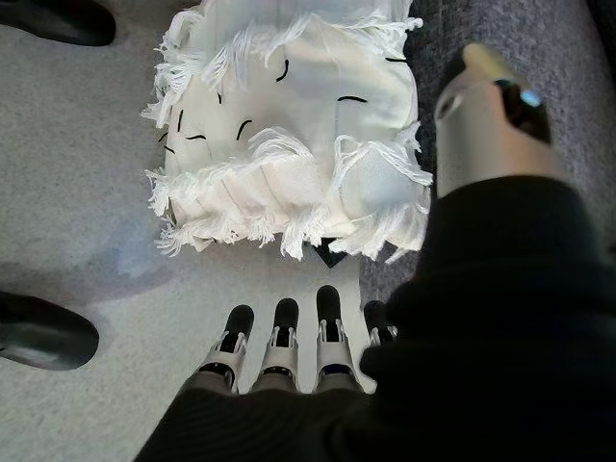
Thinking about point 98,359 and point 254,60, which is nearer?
point 254,60

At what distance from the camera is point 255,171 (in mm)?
252

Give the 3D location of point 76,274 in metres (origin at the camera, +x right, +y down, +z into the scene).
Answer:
(-0.302, 0.056, 0.390)

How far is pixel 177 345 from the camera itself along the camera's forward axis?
1.482 feet

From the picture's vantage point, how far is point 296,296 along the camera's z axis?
567 mm

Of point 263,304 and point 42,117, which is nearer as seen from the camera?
point 42,117

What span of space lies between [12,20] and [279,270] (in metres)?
0.502

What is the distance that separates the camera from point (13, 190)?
14.27 inches

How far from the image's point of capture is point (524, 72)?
0.909 feet

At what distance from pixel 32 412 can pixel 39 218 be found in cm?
24.1

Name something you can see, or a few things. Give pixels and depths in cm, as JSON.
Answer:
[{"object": "cushion", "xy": [288, 130], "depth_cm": 23.1}]

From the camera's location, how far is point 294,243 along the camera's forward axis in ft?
0.879

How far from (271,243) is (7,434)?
0.422 metres

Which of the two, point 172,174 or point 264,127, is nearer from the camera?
point 264,127

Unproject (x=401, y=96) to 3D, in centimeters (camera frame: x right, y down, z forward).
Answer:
(8.0, -10.9, 23.4)

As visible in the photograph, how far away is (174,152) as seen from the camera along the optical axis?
360 millimetres

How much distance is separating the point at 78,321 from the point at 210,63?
0.359 m

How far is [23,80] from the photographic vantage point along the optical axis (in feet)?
1.233
